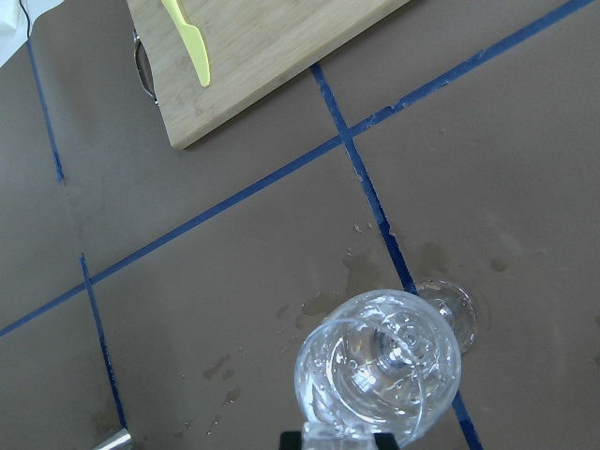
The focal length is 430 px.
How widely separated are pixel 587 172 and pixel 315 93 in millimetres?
247

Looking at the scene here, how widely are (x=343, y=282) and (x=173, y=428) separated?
0.277 metres

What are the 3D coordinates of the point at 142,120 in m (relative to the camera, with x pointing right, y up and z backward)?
(-0.199, 0.130, -0.546)

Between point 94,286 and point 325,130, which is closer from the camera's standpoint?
point 325,130

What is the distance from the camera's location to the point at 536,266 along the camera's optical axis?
13.34 inches

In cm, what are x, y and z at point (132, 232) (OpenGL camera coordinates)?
(-21.3, -1.2, -54.7)

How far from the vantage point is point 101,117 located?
22.96 inches

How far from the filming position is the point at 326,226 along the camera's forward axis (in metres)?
0.424

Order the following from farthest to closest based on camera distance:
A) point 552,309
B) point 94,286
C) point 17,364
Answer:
point 17,364 > point 94,286 > point 552,309

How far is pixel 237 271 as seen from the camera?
18.51 inches

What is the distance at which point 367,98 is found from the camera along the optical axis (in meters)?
0.410

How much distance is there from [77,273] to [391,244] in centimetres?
43.9

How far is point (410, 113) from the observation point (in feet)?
1.279

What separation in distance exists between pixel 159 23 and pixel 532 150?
0.431 m

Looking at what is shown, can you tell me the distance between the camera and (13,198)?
671 millimetres

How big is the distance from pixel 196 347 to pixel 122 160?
0.258 meters

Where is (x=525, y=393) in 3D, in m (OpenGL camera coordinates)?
(0.176, -0.133, -0.339)

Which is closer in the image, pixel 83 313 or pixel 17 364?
pixel 83 313

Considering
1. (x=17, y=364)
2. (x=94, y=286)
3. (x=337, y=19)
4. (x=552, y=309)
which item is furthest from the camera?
(x=17, y=364)

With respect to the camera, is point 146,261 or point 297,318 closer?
point 297,318

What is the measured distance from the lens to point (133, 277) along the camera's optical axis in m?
0.543

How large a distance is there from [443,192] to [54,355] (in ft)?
1.860

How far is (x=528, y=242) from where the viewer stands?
0.342 metres
